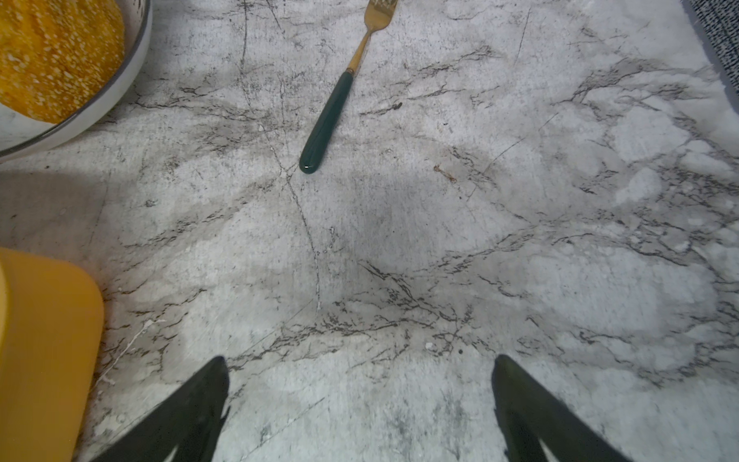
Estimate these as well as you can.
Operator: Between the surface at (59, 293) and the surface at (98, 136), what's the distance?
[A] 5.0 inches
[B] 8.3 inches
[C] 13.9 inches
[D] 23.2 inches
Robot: A
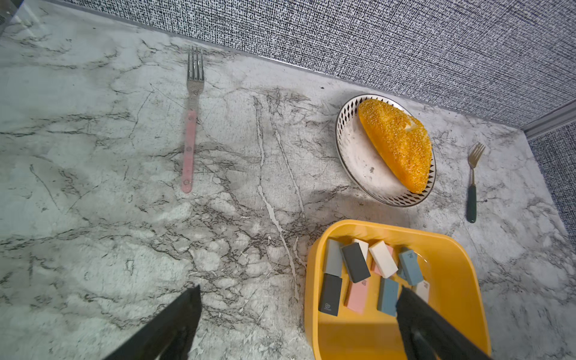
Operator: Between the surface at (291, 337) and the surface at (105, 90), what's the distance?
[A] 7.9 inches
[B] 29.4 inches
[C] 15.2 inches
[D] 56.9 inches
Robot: C
